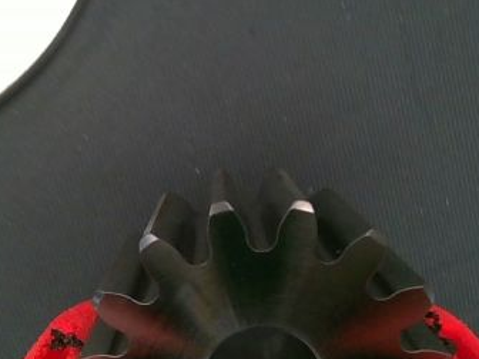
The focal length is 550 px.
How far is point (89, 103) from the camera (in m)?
0.141
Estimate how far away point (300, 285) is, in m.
0.069
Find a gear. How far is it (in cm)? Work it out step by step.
Pixel: (267, 354)
Opposite edges: (89, 346), (446, 346)
Apparent size = 446 - 89 = 357 px
True size ~ 4.7 cm
Distance = focal length * true size / apparent size = 550 * 4.7 / 357 = 7.2 cm
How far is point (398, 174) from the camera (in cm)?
15.0
